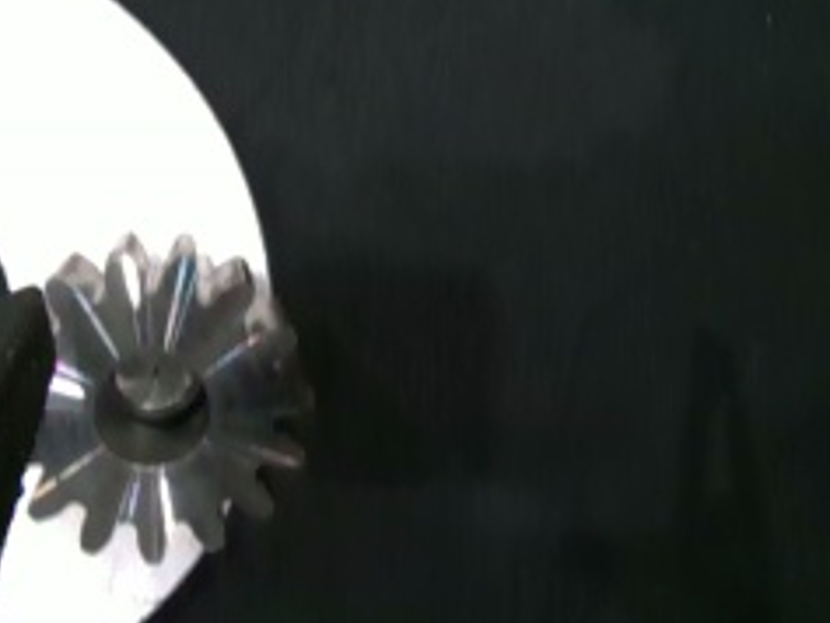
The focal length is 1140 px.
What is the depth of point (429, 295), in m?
0.20
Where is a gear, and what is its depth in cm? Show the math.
Pixel: (176, 390)
Edges: (161, 555), (187, 238)
Apparent size = √((187 - 161)² + (555 - 238)²) = 318 px
Actual size ≈ 4.6 cm
Distance from the camera = focal length × actual size / apparent size = 1140 × 4.6 / 318 = 16.5 cm
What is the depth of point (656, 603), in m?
0.21
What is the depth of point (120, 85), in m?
0.19
